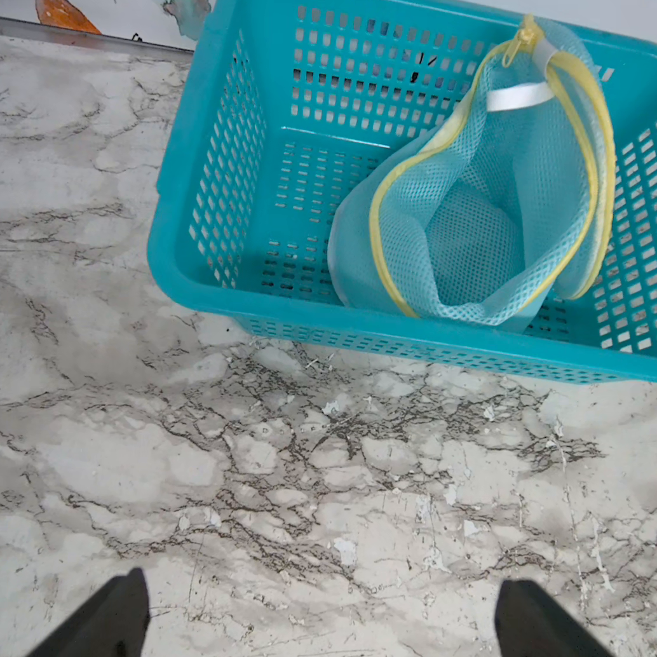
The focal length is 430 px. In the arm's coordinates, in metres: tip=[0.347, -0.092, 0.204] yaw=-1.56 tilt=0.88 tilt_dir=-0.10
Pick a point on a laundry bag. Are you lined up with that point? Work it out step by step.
Laundry bag: at (473, 228)
Spot straight below the gripper: (280, 569)
Error right in the picture ≈ 0.145 m
Error up in the picture ≈ 0.233 m
Picture right, in the arm's axes = (cos(yaw), sin(yaw)) = (cos(-1.56), sin(-1.56)) = (0.011, -1.000)
Picture up, in the arm's axes = (-sin(yaw), cos(yaw)) = (1.000, 0.011)
Move = error right × picture right + error up × picture up = 0.145 × (0.011, -1.000) + 0.233 × (1.000, 0.011) = (0.235, -0.142) m
Goal = tip + move = (0.347, -0.092) + (0.235, -0.142) = (0.582, -0.234) m
Length of the move = √(0.235² + (-0.142)²) = 0.275 m
Lined up (within 0.02 m)? 0.275 ≥ 0.02, so no
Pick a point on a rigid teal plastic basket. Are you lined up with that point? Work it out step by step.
Rigid teal plastic basket: at (333, 64)
Spot straight below the gripper: (280, 569)
Error right in the picture ≈ 0.027 m
Error up in the picture ≈ 0.349 m
Picture right, in the arm's axes = (cos(yaw), sin(yaw)) = (cos(-1.56), sin(-1.56)) = (0.011, -1.000)
Picture up, in the arm's axes = (-sin(yaw), cos(yaw)) = (1.000, 0.011)
Move = error right × picture right + error up × picture up = 0.027 × (0.011, -1.000) + 0.349 × (1.000, 0.011) = (0.349, -0.023) m
Goal = tip + move = (0.347, -0.092) + (0.349, -0.023) = (0.696, -0.115) m
Length of the move = √(0.349² + (-0.023)²) = 0.350 m
Lined up (within 0.02 m)? 0.350 ≥ 0.02, so no
